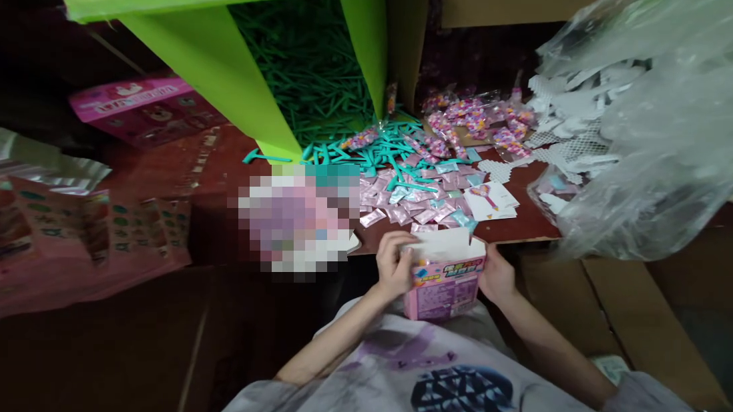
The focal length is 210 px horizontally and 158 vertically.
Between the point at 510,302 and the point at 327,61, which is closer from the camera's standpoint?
the point at 510,302

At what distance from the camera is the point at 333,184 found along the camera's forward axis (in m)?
0.49

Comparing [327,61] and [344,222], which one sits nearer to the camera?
[344,222]

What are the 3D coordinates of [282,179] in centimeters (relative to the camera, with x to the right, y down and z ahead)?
(-18.5, -8.3, 51.3)

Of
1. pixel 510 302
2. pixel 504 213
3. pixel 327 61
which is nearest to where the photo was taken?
pixel 510 302

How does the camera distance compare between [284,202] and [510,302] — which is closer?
[510,302]

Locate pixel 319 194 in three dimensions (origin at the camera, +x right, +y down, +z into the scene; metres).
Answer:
(-0.099, -0.036, 0.490)

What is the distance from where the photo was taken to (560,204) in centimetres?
39.9

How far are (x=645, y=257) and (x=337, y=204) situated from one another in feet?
1.97

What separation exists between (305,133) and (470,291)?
59.8 centimetres

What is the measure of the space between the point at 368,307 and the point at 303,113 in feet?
2.04

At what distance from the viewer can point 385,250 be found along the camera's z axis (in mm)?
314

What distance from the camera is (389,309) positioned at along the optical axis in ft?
1.49

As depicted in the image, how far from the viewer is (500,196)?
1.405 ft

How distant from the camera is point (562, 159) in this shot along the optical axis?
1.506ft

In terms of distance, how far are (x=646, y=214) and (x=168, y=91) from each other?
107.5 cm

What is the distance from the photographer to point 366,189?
0.49 m

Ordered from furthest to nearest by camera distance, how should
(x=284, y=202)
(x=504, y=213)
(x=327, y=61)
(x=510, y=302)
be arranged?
1. (x=327, y=61)
2. (x=284, y=202)
3. (x=504, y=213)
4. (x=510, y=302)

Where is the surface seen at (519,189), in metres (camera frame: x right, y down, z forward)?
(0.361, -0.051, 0.448)

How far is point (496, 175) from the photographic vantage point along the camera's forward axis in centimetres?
47.1

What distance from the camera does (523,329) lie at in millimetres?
292

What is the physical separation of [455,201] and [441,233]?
0.15 meters

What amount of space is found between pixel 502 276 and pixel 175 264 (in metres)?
0.54
